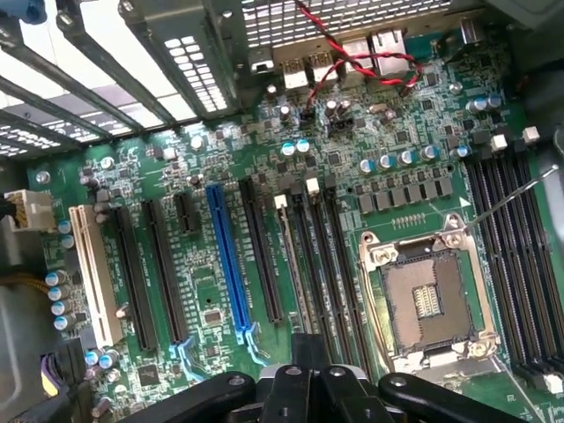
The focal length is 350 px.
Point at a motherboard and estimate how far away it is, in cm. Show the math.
Position in the image: (210, 241)
Edge pixels: (53, 303), (549, 218)
Apparent size = √((549 − 53)² + (303 − 218)²) = 503 px
Actual size ≈ 31.6 cm
Distance from the camera = focal length × actual size ÷ apparent size = 350 × 31.6 ÷ 503 = 22.0 cm
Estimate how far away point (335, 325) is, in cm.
21.7
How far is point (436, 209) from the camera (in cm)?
22.1
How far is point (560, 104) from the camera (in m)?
0.199
